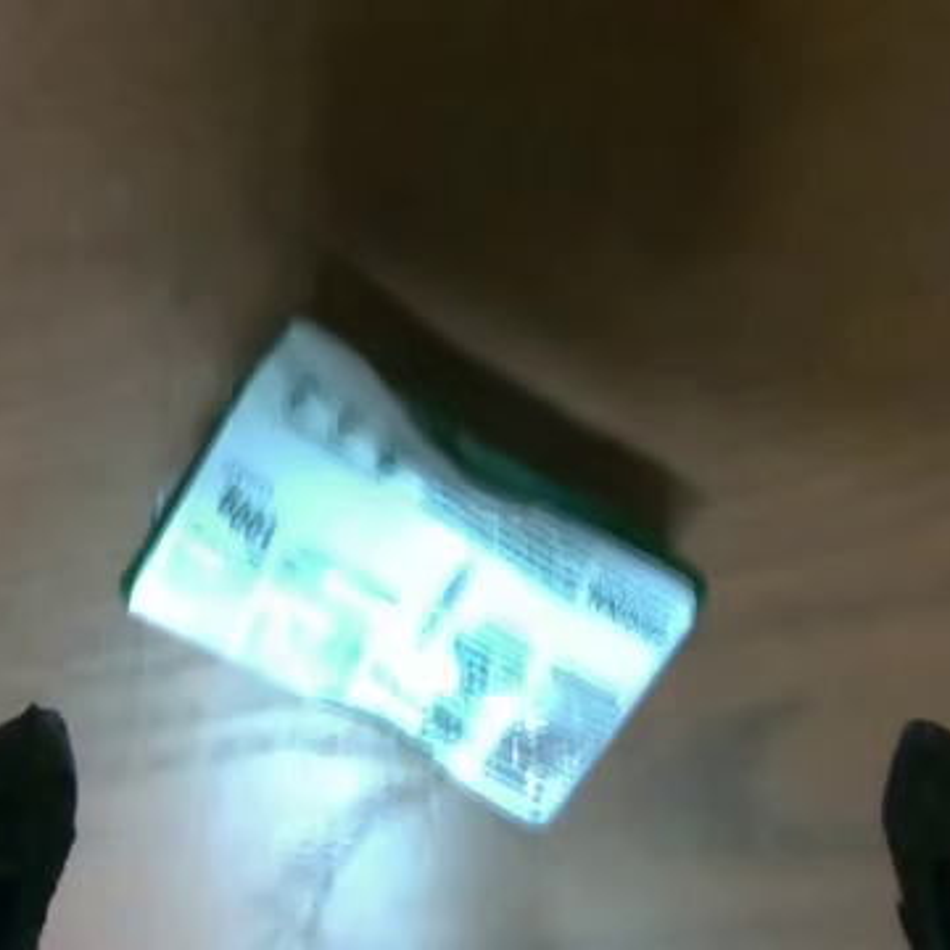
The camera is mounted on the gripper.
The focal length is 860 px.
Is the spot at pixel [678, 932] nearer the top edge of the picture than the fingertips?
No.
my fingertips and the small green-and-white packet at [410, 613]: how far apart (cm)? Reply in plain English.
The gap between the jaw tips and the small green-and-white packet at [410, 613] is about 4.9 cm.
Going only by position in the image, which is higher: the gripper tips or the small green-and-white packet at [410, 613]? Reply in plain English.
In the image, the small green-and-white packet at [410, 613] appears higher than the gripper tips.
